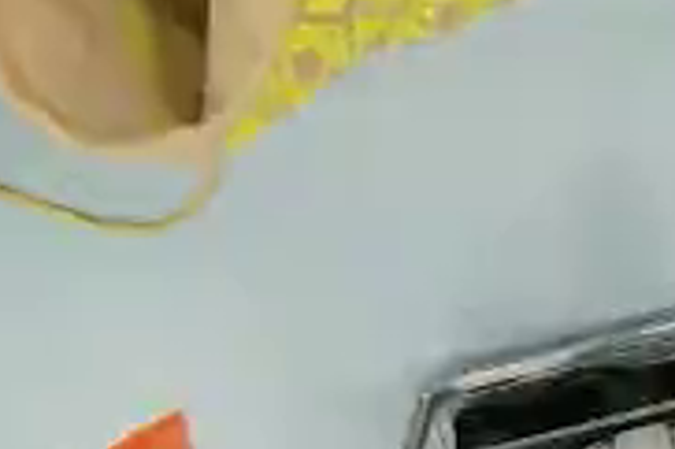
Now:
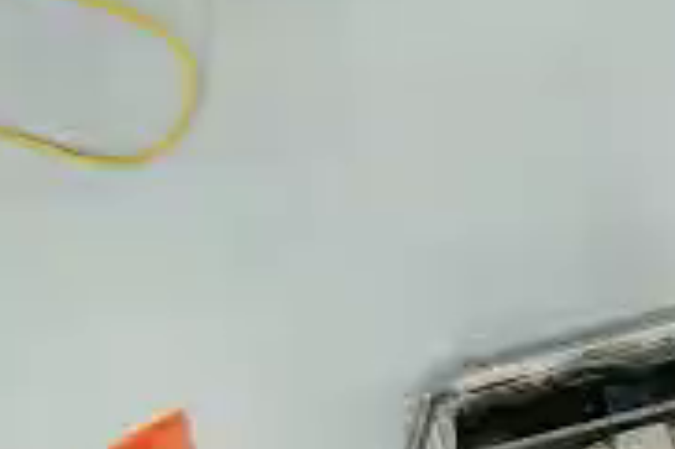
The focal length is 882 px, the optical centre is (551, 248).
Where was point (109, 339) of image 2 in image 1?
[133, 399]
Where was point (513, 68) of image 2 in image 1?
[529, 135]
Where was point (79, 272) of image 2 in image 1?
[104, 334]
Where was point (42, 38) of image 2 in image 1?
hidden
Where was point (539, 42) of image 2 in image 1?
[555, 110]
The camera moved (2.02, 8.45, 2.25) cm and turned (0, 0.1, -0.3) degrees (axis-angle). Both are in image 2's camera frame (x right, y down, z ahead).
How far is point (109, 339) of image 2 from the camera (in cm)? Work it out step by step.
Same point in image 1: (133, 399)
Lens distortion: small
Without the rotation = (133, 399) rotated by (0, -0.1, 0.3) degrees = (130, 397)
Parallax in y = 397 - 339 = 58 px
Pixels from centre = 397 - 248 = 149 px
Depth = (focal length * move down - pixels from centre * move ahead) / parallax = (882 * 8.45 - 149 * 2.25) / 58 = (7452.9 - 335.25) / 58 = 7117.65 / 58 = 122.7 cm
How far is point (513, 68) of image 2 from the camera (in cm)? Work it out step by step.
Same point in image 1: (529, 135)
Lens distortion: small
Without the rotation = (529, 135) rotated by (0, -0.1, 0.3) degrees = (528, 135)
Parallax in y = 135 - 68 = 67 px
Pixels from centre = 135 - 248 = -113 px
Depth = (focal length * move down - pixels from centre * move ahead) / parallax = (882 * 8.45 - (-113) * 2.25) / 67 = (7452.9 - (-254.25)) / 67 = 7707.15 / 67 = 115.0 cm
